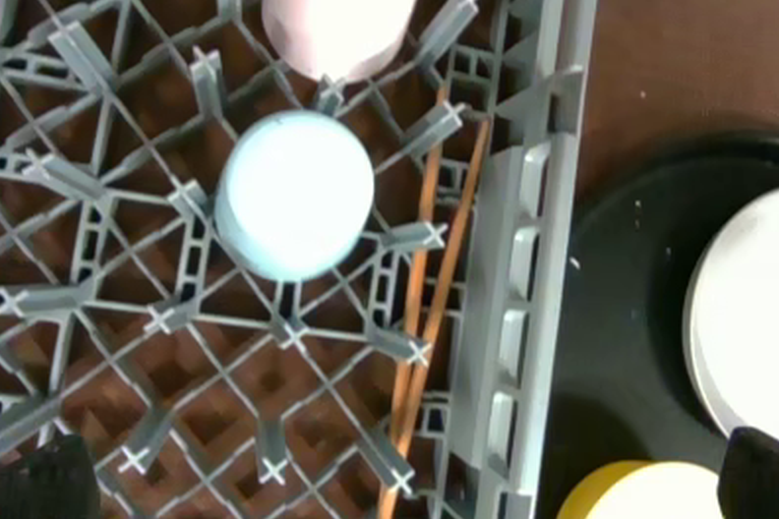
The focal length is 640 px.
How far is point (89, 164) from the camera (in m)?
0.324
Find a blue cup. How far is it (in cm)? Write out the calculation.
Location: (294, 195)
Edge pixels: (224, 166), (365, 226)
Size in the image = sqrt((365 - 224)^2 + (226 - 166)^2) = 153 px
Physical size ≈ 6.0 cm
Depth = focal length * physical size / size in the image = 640 * 6.0 / 153 = 25.1 cm
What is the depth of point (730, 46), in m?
0.438
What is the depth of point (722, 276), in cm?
41.4
